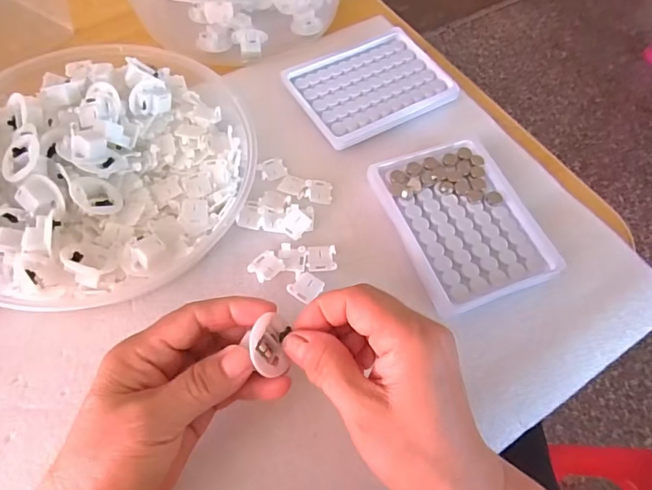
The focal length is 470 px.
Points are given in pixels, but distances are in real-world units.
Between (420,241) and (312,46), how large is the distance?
9.32 inches

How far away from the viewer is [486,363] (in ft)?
1.014

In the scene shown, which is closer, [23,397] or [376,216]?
[23,397]

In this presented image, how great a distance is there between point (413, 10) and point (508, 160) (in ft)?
4.683

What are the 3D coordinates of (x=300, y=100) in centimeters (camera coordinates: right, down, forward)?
(-2.2, -12.4, 40.7)

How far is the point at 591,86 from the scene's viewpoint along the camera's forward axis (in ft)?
5.026

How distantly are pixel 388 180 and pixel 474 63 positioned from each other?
133.7cm

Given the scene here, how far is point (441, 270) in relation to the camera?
32.8cm

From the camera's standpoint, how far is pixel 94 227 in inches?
12.61

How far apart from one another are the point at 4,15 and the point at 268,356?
1.508 feet

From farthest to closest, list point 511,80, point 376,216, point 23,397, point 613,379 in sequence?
point 511,80
point 613,379
point 376,216
point 23,397

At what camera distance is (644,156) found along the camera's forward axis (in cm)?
139.4

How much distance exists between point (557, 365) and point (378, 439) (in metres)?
0.171

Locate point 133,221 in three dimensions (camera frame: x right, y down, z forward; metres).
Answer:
(-0.129, -0.016, 0.318)

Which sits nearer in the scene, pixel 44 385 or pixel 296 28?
pixel 44 385

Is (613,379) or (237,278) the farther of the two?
(613,379)

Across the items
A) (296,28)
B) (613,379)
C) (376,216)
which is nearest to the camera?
(376,216)

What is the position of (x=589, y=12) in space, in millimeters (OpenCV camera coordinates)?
(1015, -897, 1825)

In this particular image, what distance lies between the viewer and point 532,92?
1486mm

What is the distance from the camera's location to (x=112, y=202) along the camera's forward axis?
12.63 inches

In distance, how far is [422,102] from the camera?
0.411 metres

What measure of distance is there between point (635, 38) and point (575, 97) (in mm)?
495

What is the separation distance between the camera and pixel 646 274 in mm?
352
